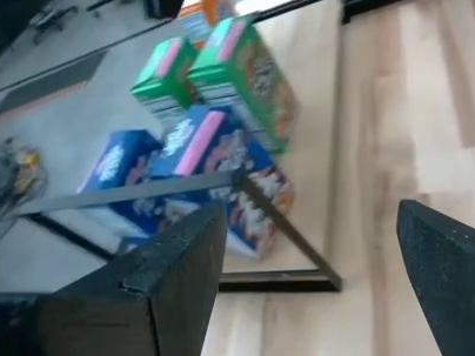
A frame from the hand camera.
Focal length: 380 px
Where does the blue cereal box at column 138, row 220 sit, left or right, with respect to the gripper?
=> left
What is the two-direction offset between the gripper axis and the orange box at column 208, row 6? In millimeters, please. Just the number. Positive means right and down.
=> (-91, -61)
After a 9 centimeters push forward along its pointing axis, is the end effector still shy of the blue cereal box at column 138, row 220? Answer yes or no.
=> yes
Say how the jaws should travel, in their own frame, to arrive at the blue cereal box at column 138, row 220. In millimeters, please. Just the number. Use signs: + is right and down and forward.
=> (-121, 99, 164)
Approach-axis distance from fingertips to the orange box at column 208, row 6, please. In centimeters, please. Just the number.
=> 36.7
